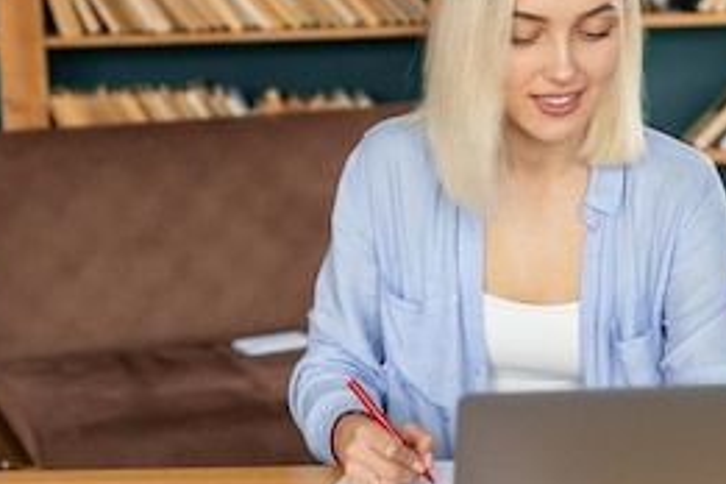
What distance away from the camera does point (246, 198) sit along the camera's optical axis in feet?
11.3

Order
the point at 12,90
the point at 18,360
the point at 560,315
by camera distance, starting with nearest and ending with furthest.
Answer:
1. the point at 560,315
2. the point at 18,360
3. the point at 12,90

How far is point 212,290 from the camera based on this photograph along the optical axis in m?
3.41

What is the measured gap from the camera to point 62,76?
14.1 feet

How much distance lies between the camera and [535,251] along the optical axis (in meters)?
1.94

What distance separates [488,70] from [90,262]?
64.6 inches

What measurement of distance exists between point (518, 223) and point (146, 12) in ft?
7.27

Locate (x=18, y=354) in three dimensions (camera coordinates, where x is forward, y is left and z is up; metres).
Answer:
(3.27, 0.70, -0.23)

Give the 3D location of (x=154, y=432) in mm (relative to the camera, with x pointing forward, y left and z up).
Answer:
(2926, 381, -347)

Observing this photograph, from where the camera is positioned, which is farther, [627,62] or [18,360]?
[18,360]

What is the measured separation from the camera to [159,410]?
9.84ft

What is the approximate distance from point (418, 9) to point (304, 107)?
41cm

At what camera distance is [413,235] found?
6.36 feet

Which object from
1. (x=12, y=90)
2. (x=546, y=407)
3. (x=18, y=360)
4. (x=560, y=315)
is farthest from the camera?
(x=12, y=90)

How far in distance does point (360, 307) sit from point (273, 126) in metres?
1.59

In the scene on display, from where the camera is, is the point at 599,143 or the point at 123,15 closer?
the point at 599,143

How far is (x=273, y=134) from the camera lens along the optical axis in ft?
11.5

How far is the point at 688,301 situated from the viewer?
6.13 ft

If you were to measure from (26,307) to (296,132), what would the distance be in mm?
697

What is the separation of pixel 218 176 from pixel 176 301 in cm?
28

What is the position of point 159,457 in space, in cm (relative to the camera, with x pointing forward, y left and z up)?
(292, 37, -39)

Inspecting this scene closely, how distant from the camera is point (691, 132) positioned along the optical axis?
4.21 m
